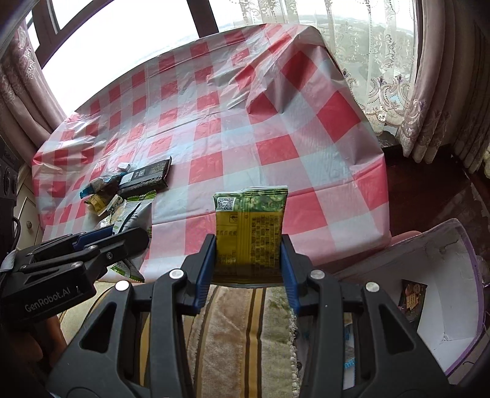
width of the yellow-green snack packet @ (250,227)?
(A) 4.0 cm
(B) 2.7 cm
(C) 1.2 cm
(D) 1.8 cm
(A)
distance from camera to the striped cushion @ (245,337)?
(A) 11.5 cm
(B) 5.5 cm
(A)
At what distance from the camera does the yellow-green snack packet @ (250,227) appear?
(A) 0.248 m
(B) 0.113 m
(B)
